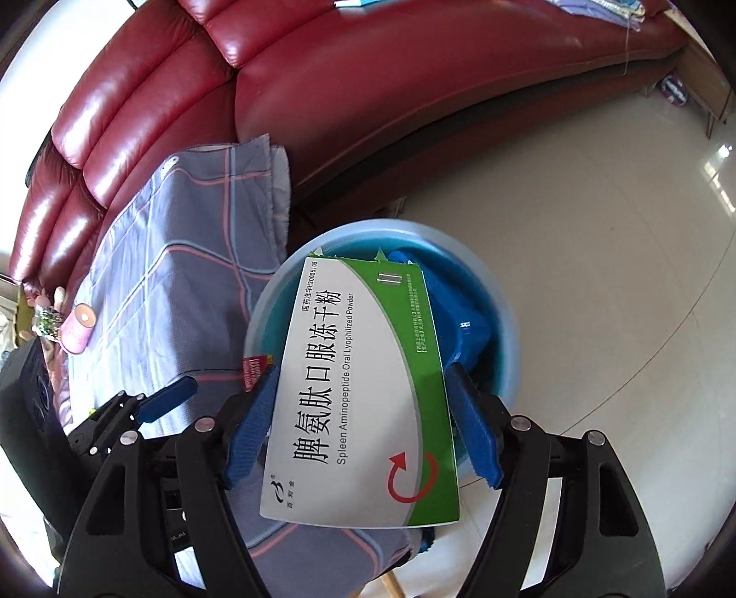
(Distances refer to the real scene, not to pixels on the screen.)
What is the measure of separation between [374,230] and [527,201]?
23.03 inches

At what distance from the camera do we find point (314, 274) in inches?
6.51

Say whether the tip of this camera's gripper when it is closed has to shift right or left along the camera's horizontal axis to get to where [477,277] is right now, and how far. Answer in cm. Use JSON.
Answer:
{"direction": "right", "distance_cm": 8.1}

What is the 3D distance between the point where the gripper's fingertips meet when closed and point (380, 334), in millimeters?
22

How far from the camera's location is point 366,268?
173mm

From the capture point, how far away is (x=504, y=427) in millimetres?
73

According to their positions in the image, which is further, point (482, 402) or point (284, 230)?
point (284, 230)

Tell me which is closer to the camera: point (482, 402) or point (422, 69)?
point (482, 402)

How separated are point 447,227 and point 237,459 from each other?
686mm

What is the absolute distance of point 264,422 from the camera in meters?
0.095

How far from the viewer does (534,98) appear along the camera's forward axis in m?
0.401

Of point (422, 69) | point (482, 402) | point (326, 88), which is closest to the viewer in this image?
point (482, 402)

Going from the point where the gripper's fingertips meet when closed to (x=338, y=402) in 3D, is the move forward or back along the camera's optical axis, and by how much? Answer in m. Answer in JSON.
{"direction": "back", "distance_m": 0.019}

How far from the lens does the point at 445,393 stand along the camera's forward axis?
11.6 centimetres

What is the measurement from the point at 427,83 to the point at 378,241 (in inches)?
12.18

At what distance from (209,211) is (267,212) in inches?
3.47

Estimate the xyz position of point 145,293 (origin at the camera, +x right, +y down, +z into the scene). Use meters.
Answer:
(-0.259, -0.005, 0.263)

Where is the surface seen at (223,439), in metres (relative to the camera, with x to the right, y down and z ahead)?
(-0.041, 0.042, 0.068)

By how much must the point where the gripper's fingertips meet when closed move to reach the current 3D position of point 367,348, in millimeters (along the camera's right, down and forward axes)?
(1, -12, 3)

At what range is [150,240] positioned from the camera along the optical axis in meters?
0.293

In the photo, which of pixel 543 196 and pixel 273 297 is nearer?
pixel 273 297

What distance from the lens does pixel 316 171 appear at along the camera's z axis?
40.2cm

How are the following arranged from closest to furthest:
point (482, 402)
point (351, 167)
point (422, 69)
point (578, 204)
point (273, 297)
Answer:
point (482, 402) < point (273, 297) < point (422, 69) < point (351, 167) < point (578, 204)

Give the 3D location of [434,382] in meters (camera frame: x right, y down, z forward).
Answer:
(0.032, 0.039, 0.122)

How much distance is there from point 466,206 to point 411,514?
0.702m

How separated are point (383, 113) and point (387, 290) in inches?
13.34

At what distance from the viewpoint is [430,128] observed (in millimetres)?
425
